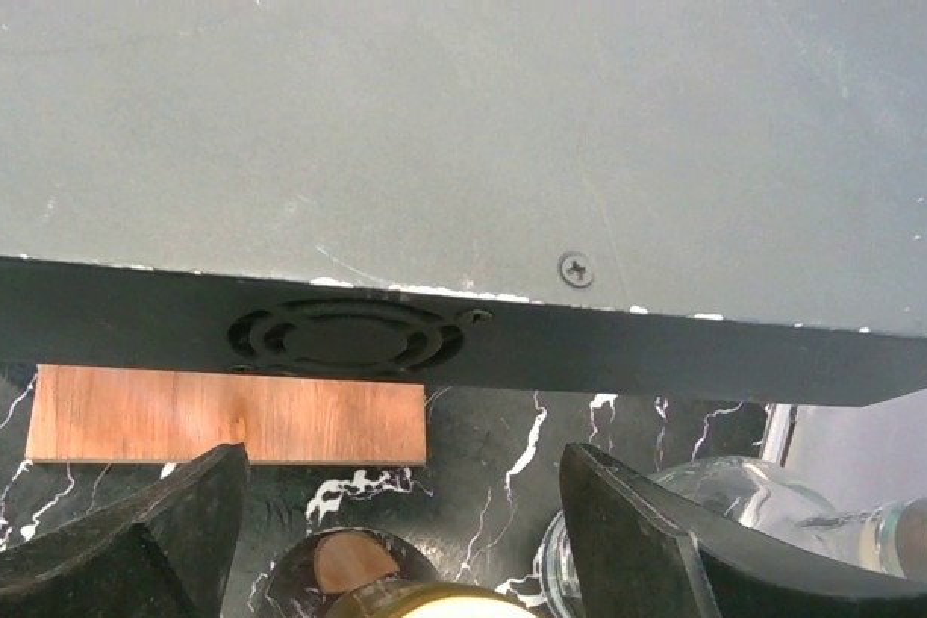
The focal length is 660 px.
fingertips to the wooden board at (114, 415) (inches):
11
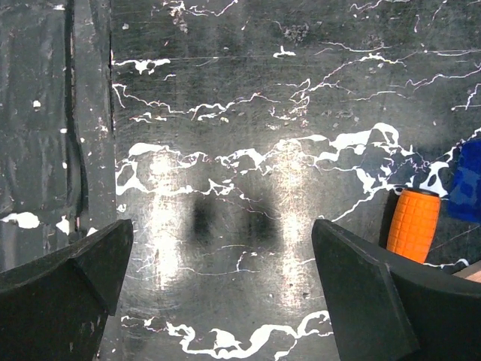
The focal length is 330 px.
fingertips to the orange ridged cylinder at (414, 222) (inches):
6
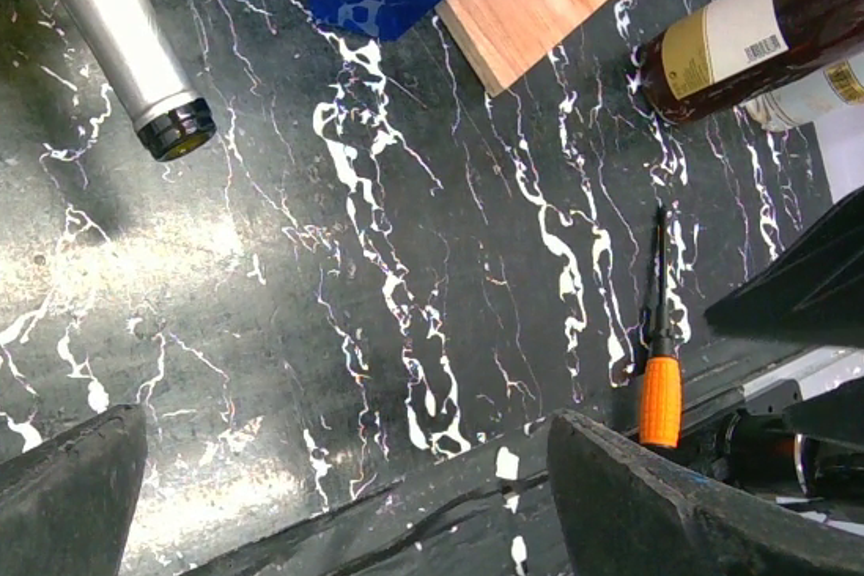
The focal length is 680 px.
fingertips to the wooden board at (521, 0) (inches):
16
